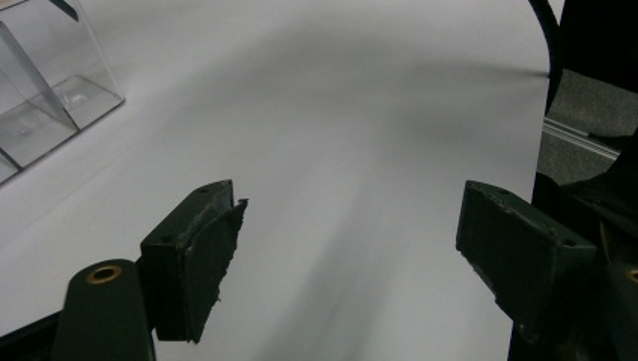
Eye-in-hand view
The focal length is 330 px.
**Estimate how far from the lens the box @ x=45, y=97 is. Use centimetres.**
20.2 centimetres.

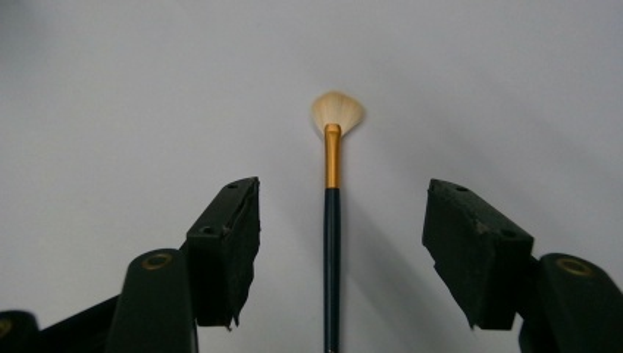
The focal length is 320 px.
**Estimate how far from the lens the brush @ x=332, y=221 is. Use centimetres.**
15.4 centimetres.

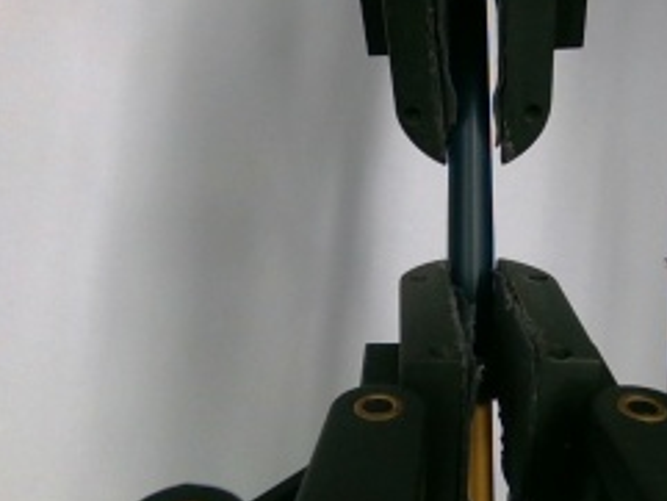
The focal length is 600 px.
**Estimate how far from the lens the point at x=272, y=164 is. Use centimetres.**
23.8 centimetres.

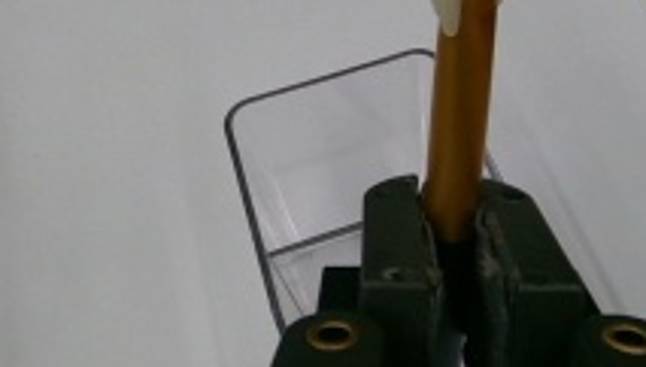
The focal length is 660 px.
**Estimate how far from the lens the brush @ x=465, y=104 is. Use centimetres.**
8.9 centimetres.

